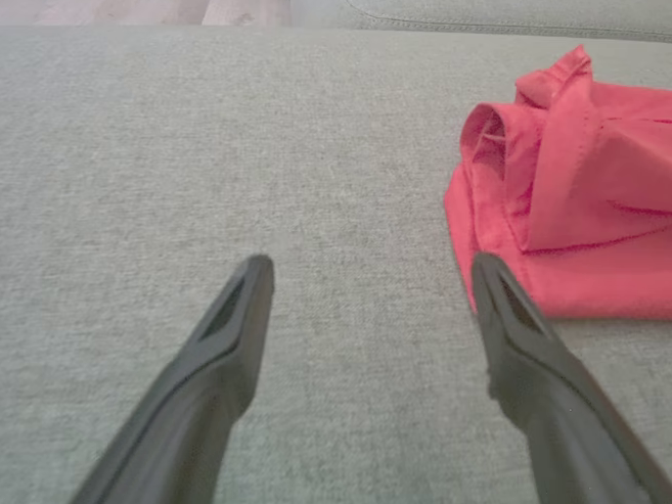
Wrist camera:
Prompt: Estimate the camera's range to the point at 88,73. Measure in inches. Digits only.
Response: 10.7

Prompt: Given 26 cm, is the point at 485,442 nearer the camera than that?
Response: Yes.

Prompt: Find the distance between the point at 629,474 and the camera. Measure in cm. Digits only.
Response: 6.1

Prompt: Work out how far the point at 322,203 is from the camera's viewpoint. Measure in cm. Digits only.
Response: 19.2

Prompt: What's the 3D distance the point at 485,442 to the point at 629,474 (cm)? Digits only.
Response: 7.5

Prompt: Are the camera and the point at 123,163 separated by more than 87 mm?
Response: Yes.

